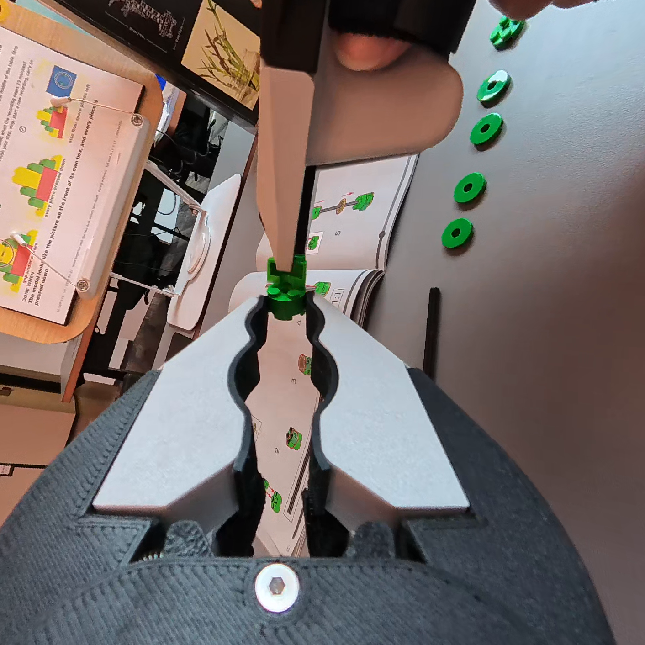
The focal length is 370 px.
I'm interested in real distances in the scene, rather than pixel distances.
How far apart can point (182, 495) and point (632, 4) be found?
0.242 meters

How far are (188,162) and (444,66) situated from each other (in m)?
1.897

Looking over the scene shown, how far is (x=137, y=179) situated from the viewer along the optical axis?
409 mm

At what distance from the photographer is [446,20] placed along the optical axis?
3.78 inches

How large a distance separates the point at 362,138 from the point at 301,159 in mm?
20

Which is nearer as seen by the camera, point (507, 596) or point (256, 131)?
point (507, 596)

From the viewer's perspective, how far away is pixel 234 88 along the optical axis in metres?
0.402

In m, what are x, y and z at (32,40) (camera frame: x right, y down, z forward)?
(-0.313, -0.301, 0.371)

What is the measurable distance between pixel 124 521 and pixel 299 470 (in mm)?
190

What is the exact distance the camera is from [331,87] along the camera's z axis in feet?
0.363

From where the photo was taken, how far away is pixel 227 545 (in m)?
0.233

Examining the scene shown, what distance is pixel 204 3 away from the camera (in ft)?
1.183

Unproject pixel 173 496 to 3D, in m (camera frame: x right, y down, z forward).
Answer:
(-0.027, 0.031, 0.062)

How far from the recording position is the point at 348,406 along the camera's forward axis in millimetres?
84

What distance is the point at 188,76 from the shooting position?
1.245 feet

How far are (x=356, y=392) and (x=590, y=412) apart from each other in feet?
0.314

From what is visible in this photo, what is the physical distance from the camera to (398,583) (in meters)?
0.051

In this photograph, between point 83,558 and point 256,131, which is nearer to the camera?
point 83,558

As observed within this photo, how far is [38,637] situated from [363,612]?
0.135 ft

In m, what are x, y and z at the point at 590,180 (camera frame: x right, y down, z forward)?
(0.103, -0.055, 0.158)
